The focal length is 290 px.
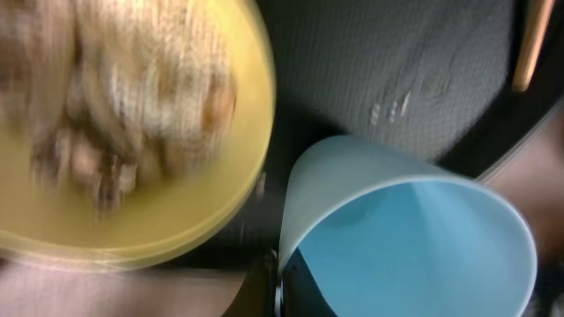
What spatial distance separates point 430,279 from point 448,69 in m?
0.115

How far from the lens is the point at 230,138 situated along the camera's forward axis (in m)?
0.133

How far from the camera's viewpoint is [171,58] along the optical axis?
0.118 m

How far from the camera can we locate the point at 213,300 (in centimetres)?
20.0

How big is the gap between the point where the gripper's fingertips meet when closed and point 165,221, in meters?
0.061

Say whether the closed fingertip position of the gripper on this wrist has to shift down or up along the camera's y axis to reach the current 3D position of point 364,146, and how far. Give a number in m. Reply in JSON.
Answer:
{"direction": "up", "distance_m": 0.040}

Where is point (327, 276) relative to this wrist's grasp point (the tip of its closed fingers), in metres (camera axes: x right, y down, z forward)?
(0.022, 0.021, 0.038)

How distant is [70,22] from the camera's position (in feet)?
0.355

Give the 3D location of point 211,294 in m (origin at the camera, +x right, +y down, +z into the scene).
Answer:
(-0.049, 0.094, 0.197)

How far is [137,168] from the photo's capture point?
0.420 ft

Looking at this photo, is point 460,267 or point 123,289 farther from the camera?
point 123,289

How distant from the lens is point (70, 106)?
4.45 inches

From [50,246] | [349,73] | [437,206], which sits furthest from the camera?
[349,73]

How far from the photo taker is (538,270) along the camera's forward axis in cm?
25.0

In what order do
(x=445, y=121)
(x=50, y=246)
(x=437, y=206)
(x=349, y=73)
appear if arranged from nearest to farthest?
(x=50, y=246) → (x=437, y=206) → (x=349, y=73) → (x=445, y=121)

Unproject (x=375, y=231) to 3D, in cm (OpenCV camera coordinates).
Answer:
(5.0, 3.9, 15.3)

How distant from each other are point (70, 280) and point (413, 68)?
0.237 m

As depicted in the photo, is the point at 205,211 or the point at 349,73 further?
the point at 349,73

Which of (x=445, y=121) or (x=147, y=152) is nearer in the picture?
(x=147, y=152)

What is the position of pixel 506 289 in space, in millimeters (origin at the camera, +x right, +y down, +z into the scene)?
(81, 47, 103)

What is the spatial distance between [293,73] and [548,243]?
0.893ft

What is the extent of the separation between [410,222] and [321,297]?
0.097 metres

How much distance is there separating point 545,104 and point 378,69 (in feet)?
0.334

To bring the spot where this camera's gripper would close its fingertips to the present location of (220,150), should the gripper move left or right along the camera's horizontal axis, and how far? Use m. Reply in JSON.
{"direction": "left", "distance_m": 0.028}

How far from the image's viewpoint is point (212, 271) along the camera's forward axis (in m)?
0.170

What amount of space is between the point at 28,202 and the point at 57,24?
0.070 meters

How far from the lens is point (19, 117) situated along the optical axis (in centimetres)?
11.1
